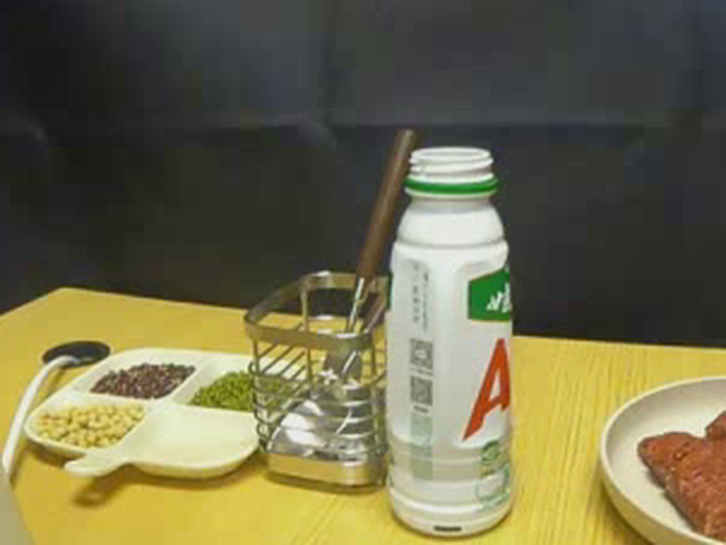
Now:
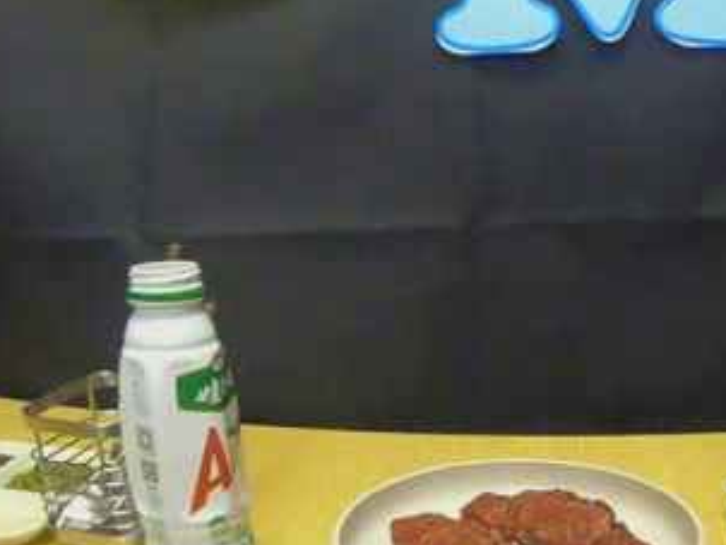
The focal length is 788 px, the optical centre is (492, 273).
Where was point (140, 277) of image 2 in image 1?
[425, 164]
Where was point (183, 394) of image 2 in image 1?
[474, 302]
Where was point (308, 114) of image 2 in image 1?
[516, 5]
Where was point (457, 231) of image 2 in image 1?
[672, 135]
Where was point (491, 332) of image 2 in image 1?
[699, 242]
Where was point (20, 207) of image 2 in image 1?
[185, 98]
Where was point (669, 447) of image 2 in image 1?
out of view
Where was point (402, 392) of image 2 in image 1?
[602, 301]
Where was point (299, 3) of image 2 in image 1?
out of view
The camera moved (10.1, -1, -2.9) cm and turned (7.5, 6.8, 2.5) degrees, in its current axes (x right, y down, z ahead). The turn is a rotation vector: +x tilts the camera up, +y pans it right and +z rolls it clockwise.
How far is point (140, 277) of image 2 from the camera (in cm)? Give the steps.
Match in image 1: (425, 164)
Lens distortion: too large to triangulate
Depth by eye ≈ 35.5 cm
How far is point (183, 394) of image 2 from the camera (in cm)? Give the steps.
Match in image 1: (474, 302)
Lens distortion: too large to triangulate
Depth by eye ≈ 35.2 cm
